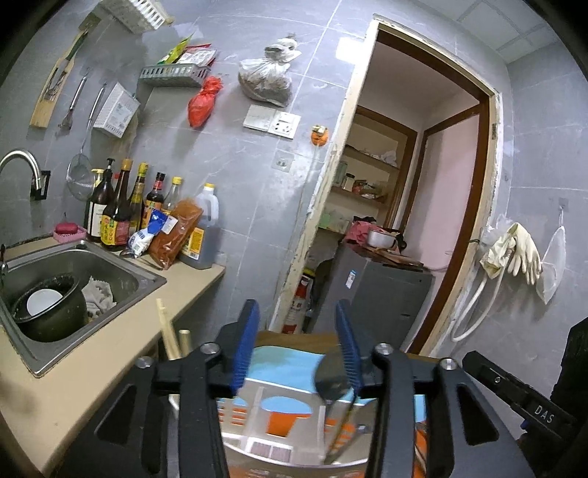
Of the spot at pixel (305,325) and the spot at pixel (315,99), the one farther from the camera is the spot at pixel (305,325).
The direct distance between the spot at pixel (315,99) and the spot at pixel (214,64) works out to 42 centimeters.
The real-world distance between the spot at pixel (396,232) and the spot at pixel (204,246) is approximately 158 centimeters.
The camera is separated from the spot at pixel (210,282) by 59 centimeters.
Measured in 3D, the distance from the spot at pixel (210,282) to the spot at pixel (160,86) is 78 centimeters.
